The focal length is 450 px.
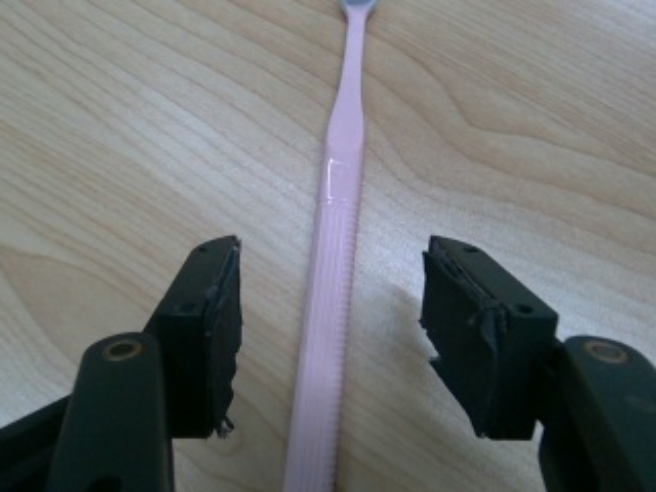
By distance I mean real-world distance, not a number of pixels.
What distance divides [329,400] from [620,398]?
0.077 metres

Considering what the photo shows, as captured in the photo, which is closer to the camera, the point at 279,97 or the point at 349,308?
the point at 349,308

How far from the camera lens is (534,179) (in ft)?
0.462

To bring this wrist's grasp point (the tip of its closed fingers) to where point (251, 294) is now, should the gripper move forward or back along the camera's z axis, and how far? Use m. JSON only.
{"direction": "forward", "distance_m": 0.020}

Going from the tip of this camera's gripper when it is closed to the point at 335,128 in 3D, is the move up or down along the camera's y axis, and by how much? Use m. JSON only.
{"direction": "up", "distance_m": 0.045}

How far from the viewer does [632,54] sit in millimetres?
152

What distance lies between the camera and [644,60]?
0.496 feet

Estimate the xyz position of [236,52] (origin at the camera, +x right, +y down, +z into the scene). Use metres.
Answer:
(-0.033, -0.070, 0.158)

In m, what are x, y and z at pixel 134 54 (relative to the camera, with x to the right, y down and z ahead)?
(-0.072, -0.071, 0.160)

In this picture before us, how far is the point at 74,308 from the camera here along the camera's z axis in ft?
0.437

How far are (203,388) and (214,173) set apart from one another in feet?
0.292

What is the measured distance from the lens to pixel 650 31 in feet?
0.505

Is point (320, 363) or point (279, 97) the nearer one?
point (320, 363)

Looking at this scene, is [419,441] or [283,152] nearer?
[419,441]

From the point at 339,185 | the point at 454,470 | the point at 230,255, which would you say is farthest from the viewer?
the point at 339,185

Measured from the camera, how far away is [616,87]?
0.488ft

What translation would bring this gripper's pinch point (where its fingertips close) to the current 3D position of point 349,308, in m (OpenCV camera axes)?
(0.006, 0.012, 0.018)

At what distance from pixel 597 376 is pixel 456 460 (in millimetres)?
67

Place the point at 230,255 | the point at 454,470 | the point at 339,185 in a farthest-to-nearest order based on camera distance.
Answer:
the point at 339,185 > the point at 454,470 > the point at 230,255

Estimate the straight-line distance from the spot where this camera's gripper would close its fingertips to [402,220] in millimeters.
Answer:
37

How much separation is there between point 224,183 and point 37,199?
65 millimetres

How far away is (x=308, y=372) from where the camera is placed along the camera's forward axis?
12.6cm

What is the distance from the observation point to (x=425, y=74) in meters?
0.152

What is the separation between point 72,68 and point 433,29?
132 millimetres

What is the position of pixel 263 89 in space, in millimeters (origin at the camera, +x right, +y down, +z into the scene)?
(-23, -54, 153)

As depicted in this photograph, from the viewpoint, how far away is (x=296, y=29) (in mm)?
160

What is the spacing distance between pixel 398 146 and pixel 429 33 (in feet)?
0.148
